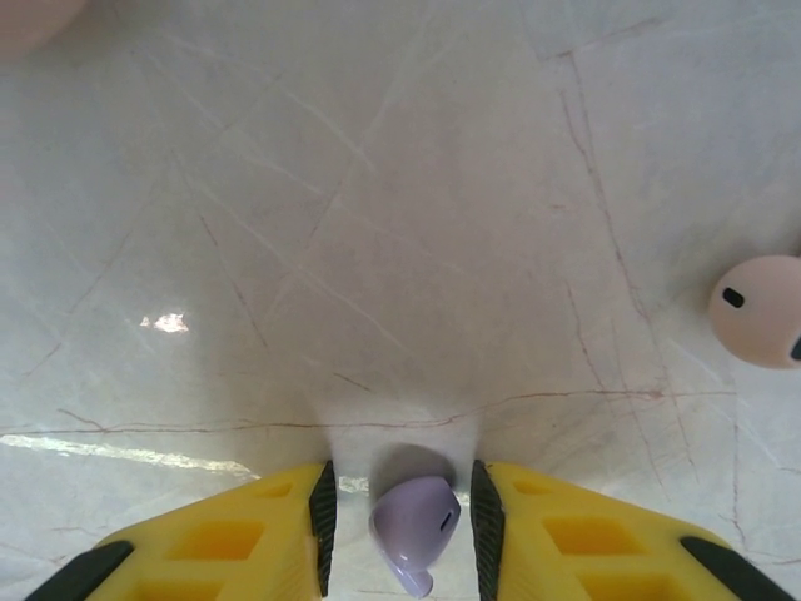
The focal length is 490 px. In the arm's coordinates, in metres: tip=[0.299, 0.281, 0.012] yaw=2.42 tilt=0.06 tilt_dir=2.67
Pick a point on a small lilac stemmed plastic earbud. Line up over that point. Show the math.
Small lilac stemmed plastic earbud: at (413, 520)
Where the gripper would land: (402, 487)
Offset right in the picture ≈ 0.002 m
Offset up in the picture ≈ 0.001 m
Picture right, in the arm's axes = (cos(yaw), sin(yaw)) = (cos(2.42), sin(2.42)) = (-0.751, 0.661)
Picture up, in the arm's axes = (-sin(yaw), cos(yaw)) = (-0.661, -0.751)
Move = offset right · picture right + offset up · picture up = 0.002 · (-0.751, 0.661) + 0.001 · (-0.661, -0.751) = (-0.002, 0.001) m
Target = tip + move = (0.299, 0.281) + (-0.002, 0.001) = (0.297, 0.282) m
Length of the move = √((-0.002)² + 0.001²) = 0.002 m
Lined up to begin with (within 0.02 m)? 0.002 < 0.02, so yes
